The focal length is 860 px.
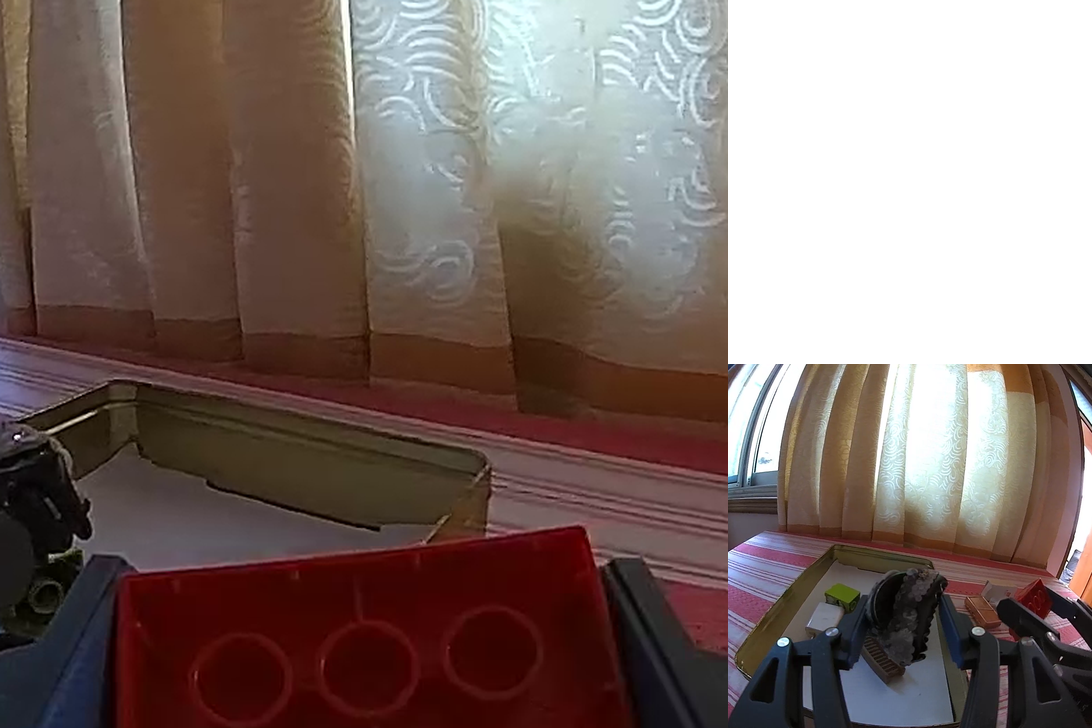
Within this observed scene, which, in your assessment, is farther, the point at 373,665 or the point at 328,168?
the point at 328,168

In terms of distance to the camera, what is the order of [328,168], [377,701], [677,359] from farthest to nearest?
[328,168] → [677,359] → [377,701]

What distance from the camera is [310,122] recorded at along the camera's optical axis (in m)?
0.51

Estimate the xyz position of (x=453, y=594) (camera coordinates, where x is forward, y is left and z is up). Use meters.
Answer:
(0.107, -0.012, -0.030)

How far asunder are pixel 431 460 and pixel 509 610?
24.1cm

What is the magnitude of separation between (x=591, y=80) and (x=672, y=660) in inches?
16.99

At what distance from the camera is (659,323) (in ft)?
1.54

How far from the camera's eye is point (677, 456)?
45.6 cm

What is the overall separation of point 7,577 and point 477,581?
0.09 m

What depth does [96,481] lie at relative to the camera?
395 millimetres

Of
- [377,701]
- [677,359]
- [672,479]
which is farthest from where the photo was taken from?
[677,359]

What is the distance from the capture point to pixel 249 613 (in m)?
0.11

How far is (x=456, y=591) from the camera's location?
0.11 m

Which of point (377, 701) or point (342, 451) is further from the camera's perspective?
point (342, 451)

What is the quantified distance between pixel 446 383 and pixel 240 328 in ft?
0.49

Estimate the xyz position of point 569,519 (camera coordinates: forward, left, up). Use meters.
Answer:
(0.388, -0.096, -0.073)

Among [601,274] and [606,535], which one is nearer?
[606,535]

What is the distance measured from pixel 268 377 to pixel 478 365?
0.468 ft

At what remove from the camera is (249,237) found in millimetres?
549

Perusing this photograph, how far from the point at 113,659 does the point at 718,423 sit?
445 mm

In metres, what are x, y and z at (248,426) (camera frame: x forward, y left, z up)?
(0.389, 0.053, -0.028)

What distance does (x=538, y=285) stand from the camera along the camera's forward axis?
0.51 metres

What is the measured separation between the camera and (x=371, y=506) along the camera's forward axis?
365 mm
